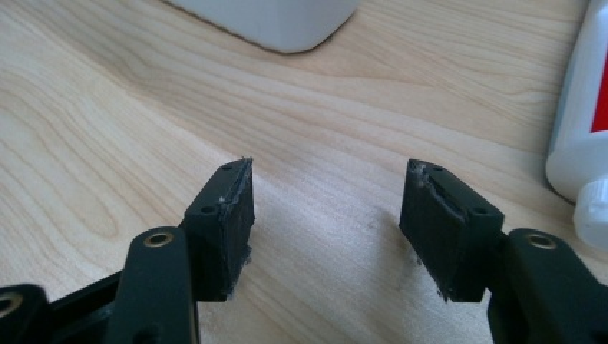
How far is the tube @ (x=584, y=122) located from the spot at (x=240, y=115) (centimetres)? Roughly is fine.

13cm

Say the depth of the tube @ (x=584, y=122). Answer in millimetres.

101mm

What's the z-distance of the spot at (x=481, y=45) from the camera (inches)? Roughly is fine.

6in

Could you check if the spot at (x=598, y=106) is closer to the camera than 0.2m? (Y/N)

Y

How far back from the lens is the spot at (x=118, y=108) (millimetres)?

140mm

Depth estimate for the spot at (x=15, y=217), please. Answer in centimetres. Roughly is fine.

11cm

